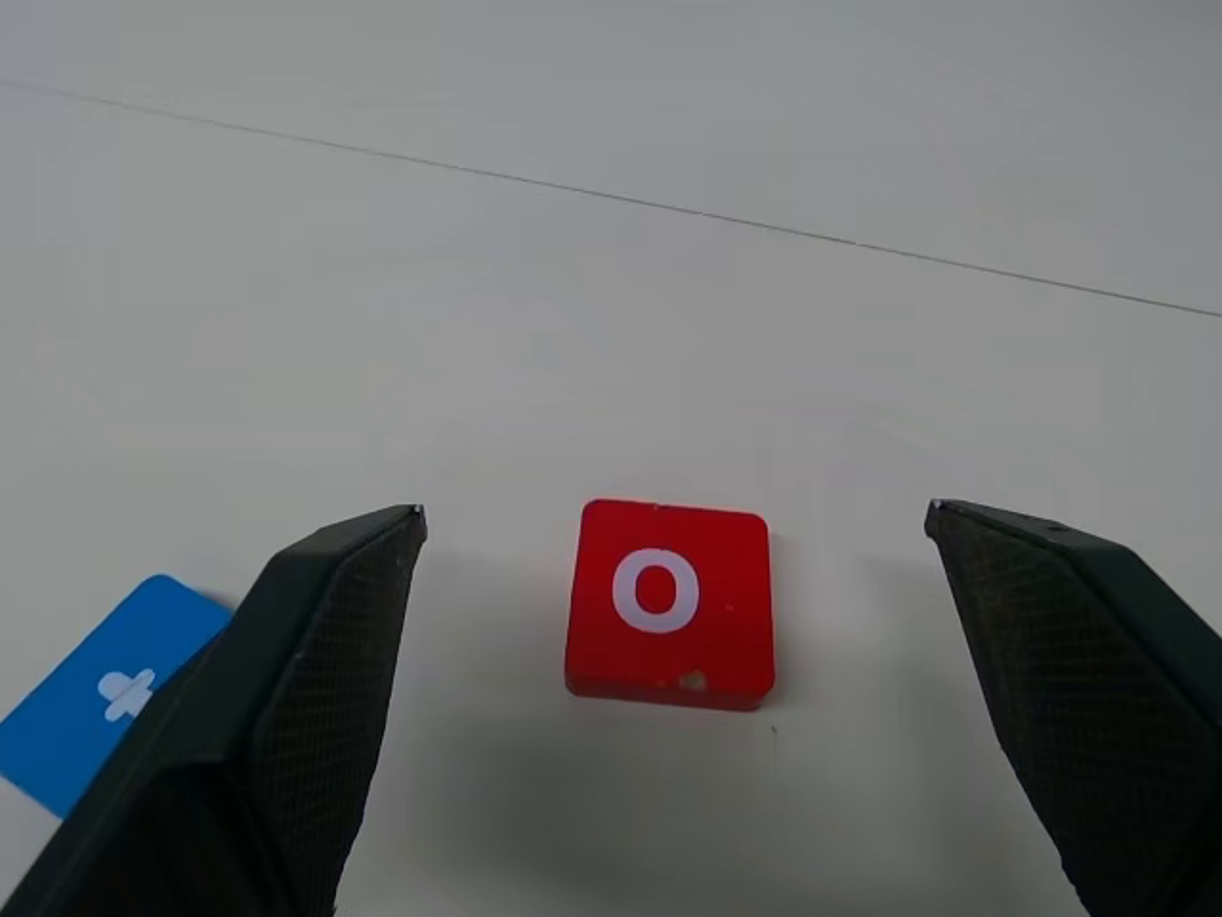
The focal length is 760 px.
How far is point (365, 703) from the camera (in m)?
0.079
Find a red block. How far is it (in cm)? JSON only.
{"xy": [673, 583], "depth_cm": 11.8}
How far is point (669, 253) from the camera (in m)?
0.184
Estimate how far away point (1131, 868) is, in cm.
6.5
